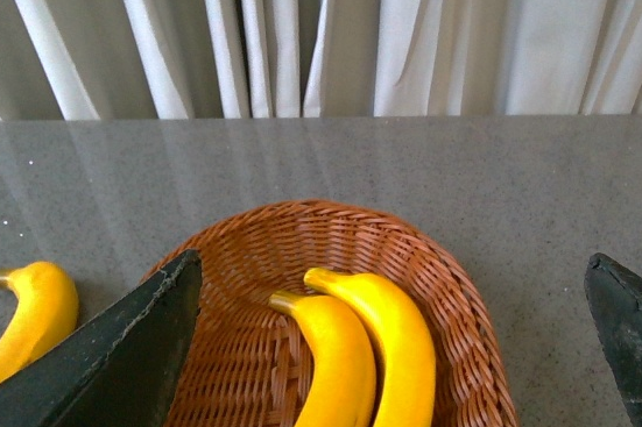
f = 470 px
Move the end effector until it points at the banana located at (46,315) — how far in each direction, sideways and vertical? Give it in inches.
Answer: left 9.2; down 7.7
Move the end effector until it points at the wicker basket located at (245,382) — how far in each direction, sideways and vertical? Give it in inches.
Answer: left 3.3; down 8.6
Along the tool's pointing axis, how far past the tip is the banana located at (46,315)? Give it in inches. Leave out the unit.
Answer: 6.2
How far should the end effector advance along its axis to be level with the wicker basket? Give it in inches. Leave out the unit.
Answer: 4.7
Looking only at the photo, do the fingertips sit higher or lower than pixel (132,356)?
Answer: higher
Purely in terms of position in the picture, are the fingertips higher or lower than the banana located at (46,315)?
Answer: higher
